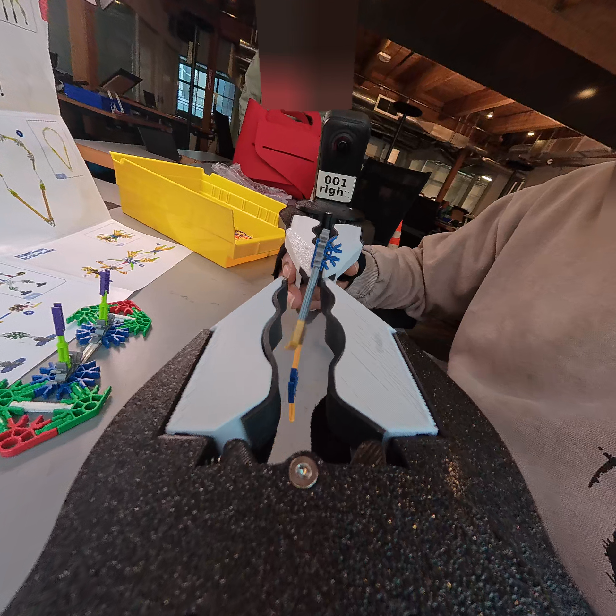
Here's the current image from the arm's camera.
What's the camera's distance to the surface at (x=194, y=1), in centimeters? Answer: 442.3 cm
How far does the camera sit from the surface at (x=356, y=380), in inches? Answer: 3.0 in
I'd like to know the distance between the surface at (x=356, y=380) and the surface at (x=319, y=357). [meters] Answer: 0.246 m
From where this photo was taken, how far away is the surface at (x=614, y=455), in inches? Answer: 7.2 in
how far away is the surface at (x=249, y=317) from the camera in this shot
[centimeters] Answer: 10.3 cm
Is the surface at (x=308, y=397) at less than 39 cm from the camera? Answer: Yes
